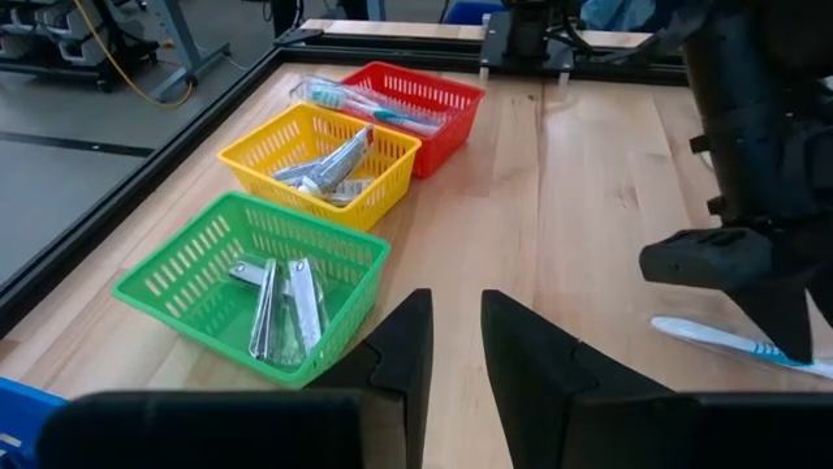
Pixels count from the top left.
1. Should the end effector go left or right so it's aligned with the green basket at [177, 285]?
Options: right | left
left
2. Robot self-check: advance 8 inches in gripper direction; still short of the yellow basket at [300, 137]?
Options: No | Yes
Yes
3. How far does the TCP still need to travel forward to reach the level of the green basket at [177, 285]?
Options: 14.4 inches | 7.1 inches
7.1 inches
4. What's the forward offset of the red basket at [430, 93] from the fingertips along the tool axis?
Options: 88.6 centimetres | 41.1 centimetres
41.1 centimetres
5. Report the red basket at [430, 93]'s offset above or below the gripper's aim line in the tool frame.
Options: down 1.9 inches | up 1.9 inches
up 1.9 inches
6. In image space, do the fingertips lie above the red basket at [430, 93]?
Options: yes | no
no
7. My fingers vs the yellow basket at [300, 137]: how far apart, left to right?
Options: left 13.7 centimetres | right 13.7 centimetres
left 13.7 centimetres
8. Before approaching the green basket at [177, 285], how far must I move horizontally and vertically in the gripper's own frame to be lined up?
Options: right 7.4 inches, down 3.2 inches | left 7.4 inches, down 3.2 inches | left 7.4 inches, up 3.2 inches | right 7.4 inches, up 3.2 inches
left 7.4 inches, down 3.2 inches
